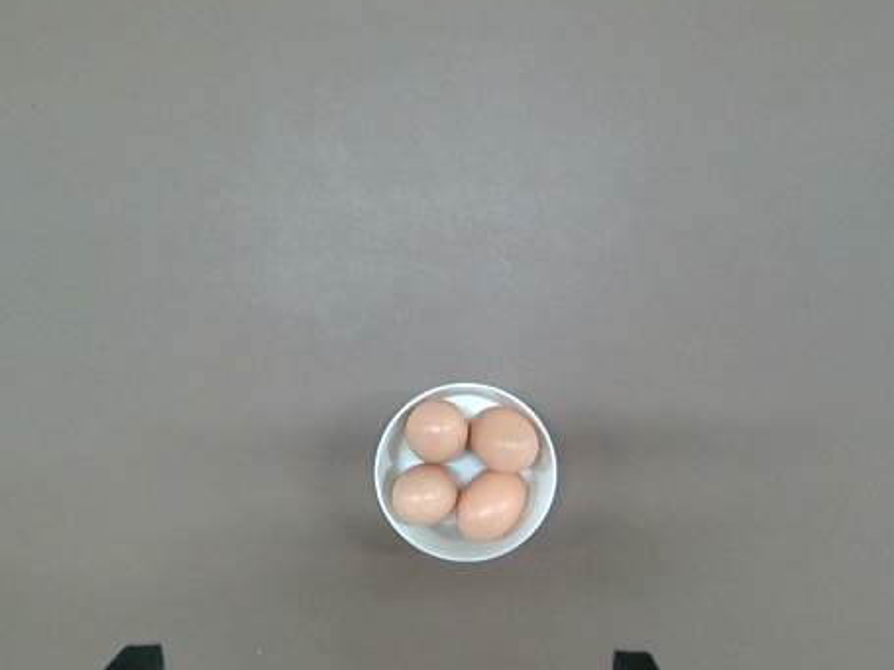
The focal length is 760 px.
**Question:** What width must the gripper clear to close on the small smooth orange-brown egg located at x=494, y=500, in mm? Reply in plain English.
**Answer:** The width of the small smooth orange-brown egg located at x=494, y=500 is 44 millimetres.

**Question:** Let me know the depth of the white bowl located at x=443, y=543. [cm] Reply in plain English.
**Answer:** The white bowl located at x=443, y=543 lies at roughly 50.7 centimetres from the camera.

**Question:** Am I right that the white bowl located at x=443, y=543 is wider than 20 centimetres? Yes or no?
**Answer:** No.

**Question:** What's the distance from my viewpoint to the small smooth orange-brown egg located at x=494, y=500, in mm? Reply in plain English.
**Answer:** The small smooth orange-brown egg located at x=494, y=500 lies at roughly 497 millimetres from the camera.

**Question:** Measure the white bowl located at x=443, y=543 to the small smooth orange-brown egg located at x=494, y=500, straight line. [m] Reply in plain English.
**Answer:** The real-world distance between the white bowl located at x=443, y=543 and the small smooth orange-brown egg located at x=494, y=500 is approximately 0.046 metres.

